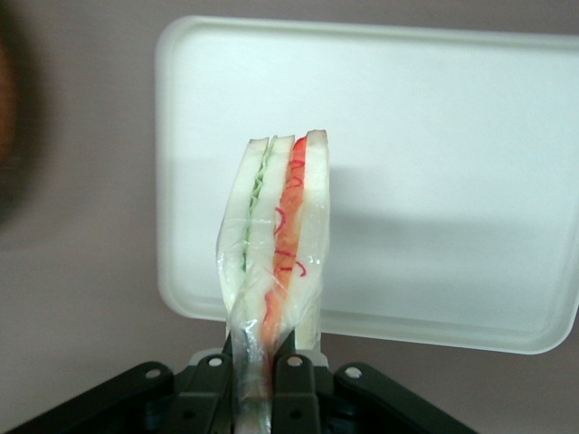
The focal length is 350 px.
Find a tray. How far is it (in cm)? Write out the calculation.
Location: (434, 118)
Opposite edges: (359, 335), (375, 26)
Size in pixels = √((375 - 359)² + (335 - 26)²) = 309 px
Actual size ≈ 27.2 cm
Distance = focal length × actual size / size in pixels = 350 × 27.2 / 309 = 30.8 cm
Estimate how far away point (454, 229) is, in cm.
30.9
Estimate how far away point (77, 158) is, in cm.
32.5
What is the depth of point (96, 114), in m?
0.31
